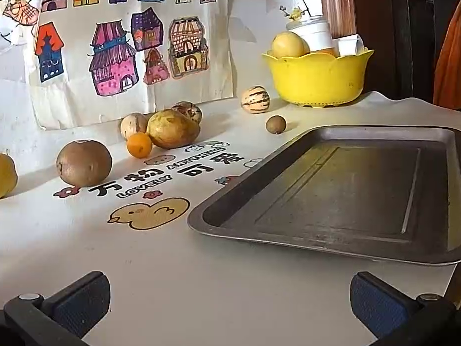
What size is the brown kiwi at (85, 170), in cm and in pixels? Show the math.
Physical size ≈ 5.0 cm
Edge pixels: (80, 140), (88, 187)
Size in pixels = √((88 − 80)² + (187 − 140)²) = 48 px
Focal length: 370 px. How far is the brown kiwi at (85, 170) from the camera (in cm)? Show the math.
Depth = focal length × physical size ÷ size in pixels = 370 × 5.0 ÷ 48 = 38.5 cm
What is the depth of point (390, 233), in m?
0.23
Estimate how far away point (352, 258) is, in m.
0.22
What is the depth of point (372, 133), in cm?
43.6
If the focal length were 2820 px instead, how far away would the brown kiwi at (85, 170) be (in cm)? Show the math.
Depth = focal length × physical size ÷ size in pixels = 2820 × 5.0 ÷ 48 = 293.8 cm
